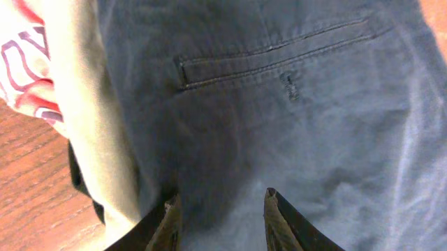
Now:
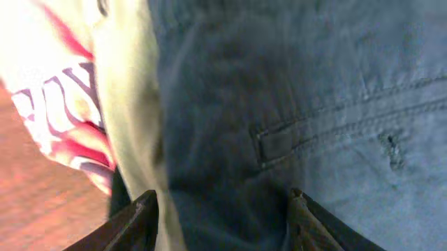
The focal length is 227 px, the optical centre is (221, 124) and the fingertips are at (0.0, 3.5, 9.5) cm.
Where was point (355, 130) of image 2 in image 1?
[263, 72]
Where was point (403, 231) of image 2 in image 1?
[299, 147]
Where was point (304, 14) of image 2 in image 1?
out of view
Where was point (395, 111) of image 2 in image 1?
[291, 57]
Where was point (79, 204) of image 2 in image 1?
[45, 150]
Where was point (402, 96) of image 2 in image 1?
[296, 46]
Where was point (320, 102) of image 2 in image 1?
[236, 49]
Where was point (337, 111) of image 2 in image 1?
[249, 57]
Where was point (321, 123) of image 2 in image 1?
[238, 64]
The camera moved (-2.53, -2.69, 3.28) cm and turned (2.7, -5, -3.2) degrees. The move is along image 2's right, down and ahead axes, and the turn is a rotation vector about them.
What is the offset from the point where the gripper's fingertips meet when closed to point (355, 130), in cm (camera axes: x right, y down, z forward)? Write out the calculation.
Match in image 1: (263, 72)
Lens distortion: small
With the camera's turn undone = (263, 72) rotated by (-2.7, 5, 3.2) degrees = (286, 85)
Parallax in x = 286 - 355 = -69 px
Pixels from centre = 286 - 221 = 65 px
Depth = (focal length * move right - pixels from centre * move ahead) / parallax = (227 * (-2.53) - 65 * 3.28) / (-69) = (-574.31 - 213.2) / (-69) = -787.51 / (-69) = 11.4 cm
Right of the camera = (x - centre x) * depth / focal length = (355 - 221) * 11.4 / 227 = 6.7 cm
Down from the camera = (y - centre y) * depth / focal length = (130 - 124) * 11.4 / 227 = 0.3 cm
Offset = (right, down, depth) - fingertips = (6.7, 0.3, 11.4) - (0.0, 3.5, 9.5) = (6.7, -3.2, 1.9) cm
If I closed now, would that point be between the fingertips? no
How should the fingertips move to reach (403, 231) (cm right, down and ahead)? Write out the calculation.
Match in image 1: (299, 147)
Lens distortion: small
With the camera's turn undone = (299, 147) rotated by (-2.7, 5, 3.2) degrees = (321, 164)
Parallax in x = 321 - 403 = -82 px
Pixels from centre = 321 - 221 = 100 px
Depth = (focal length * move right - pixels from centre * move ahead) / parallax = (227 * (-2.53) - 100 * 3.28) / (-82) = (-574.31 - 328) / (-82) = -902.31 / (-82) = 11.0 cm
Right of the camera = (x - centre x) * depth / focal length = (403 - 221) * 11.0 / 227 = 8.8 cm
Down from the camera = (y - centre y) * depth / focal length = (231 - 124) * 11.0 / 227 = 5.2 cm
Offset = (right, down, depth) - fingertips = (8.8, 5.2, 11.0) - (0.0, 3.5, 9.5) = (8.8, 1.7, 1.5) cm
If I closed now, would that point be between the fingertips? no
